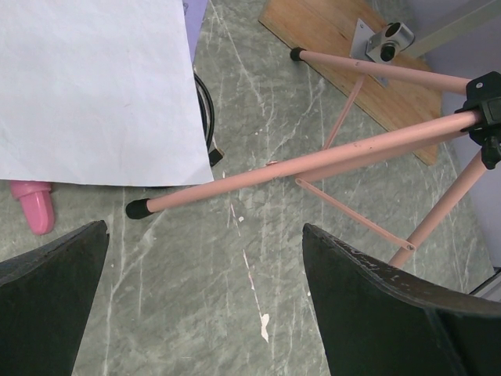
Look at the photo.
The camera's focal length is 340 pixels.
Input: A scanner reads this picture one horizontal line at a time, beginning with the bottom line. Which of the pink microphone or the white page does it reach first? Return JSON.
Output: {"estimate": "the pink microphone"}
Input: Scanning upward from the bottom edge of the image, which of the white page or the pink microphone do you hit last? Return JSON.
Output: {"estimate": "the white page"}
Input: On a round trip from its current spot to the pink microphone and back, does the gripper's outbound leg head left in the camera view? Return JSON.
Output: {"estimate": "yes"}
